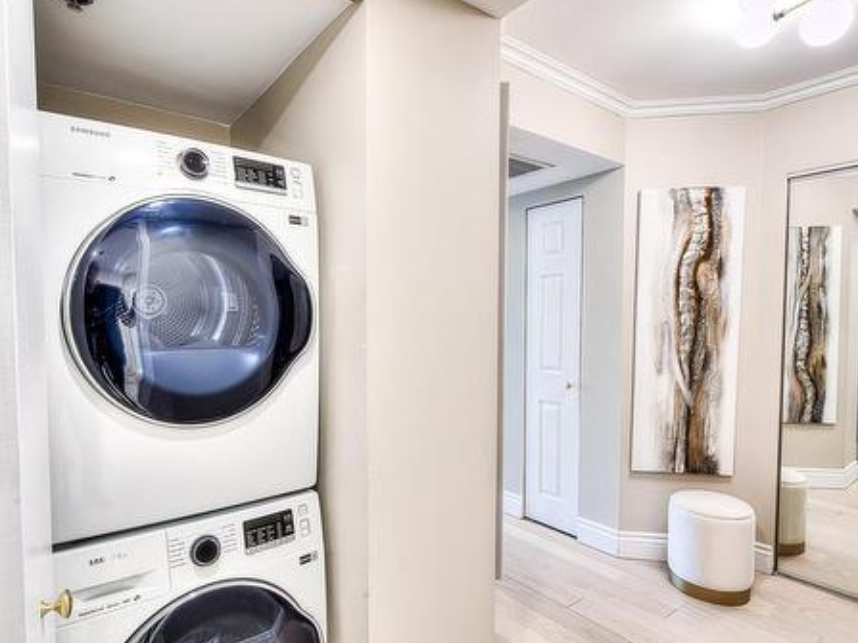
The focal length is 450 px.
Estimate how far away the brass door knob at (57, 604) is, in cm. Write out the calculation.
Edges: (40, 604), (73, 604)
Physical span ≈ 4.7 cm
Span in pixels = 73 - 40 = 33 px
Distance from the camera = focal length · physical span / span in pixels = 450 · 4.7 / 33 = 64.1 cm
